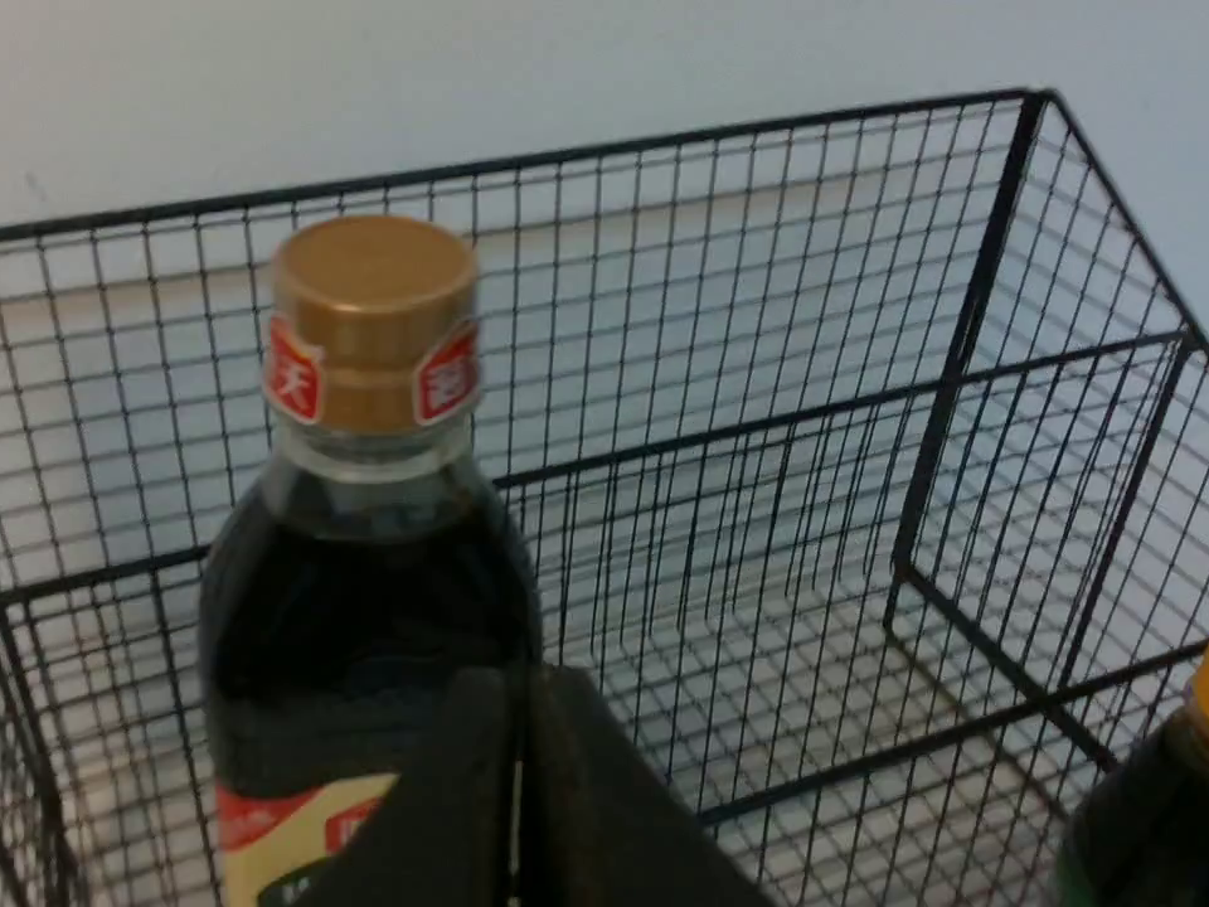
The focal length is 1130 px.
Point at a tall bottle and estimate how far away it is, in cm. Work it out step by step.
Pixel: (367, 581)
Edges: (205, 574), (520, 539)
Span in the image = √((520 − 205)² + (574 − 539)²) = 317 px
Physical span ≈ 6.1 cm
Distance = focal length × physical span ÷ span in the image = 1130 × 6.1 ÷ 317 = 21.7 cm
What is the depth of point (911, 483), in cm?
48.1
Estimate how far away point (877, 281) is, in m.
0.46
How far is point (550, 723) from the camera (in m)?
0.10
